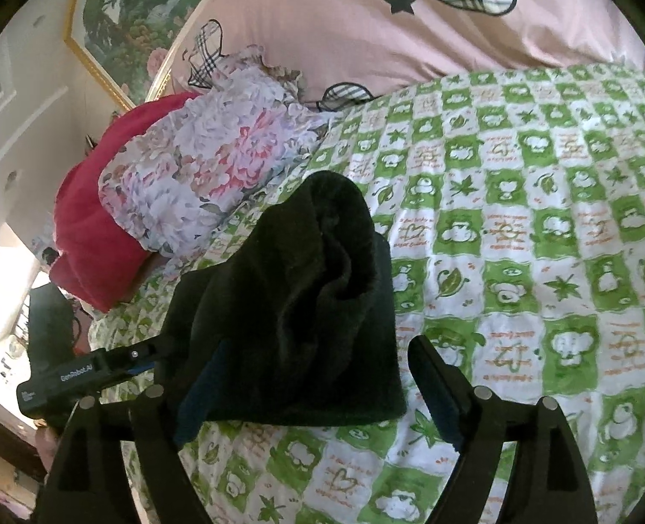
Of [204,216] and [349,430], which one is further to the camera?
[204,216]

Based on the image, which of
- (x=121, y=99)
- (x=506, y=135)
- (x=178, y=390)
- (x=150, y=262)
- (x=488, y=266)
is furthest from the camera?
(x=121, y=99)

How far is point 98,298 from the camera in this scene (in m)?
0.382

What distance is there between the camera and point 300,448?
0.148 m

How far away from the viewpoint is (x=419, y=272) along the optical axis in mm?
183

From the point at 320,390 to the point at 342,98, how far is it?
0.434m

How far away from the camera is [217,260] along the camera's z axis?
0.389 meters

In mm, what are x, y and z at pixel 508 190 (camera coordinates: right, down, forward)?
(155, -61, 174)

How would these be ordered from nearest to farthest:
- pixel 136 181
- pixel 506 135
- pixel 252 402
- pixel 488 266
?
pixel 252 402 → pixel 488 266 → pixel 506 135 → pixel 136 181

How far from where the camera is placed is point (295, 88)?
0.412 meters

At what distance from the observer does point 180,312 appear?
22.5 centimetres

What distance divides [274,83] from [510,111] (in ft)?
1.283

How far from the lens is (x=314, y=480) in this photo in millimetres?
127

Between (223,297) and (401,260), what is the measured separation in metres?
0.132

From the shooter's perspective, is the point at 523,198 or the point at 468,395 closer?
the point at 468,395

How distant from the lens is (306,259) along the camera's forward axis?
122 mm

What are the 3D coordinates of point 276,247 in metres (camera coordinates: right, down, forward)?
(-0.024, -0.008, 0.138)

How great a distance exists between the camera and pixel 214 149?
0.395 meters

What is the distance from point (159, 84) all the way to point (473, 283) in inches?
50.29

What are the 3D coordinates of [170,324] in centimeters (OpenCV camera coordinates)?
(-14.9, 6.0, 22.2)

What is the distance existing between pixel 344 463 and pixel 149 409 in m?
0.126

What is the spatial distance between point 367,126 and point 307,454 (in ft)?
1.212

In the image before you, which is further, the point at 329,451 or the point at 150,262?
the point at 150,262
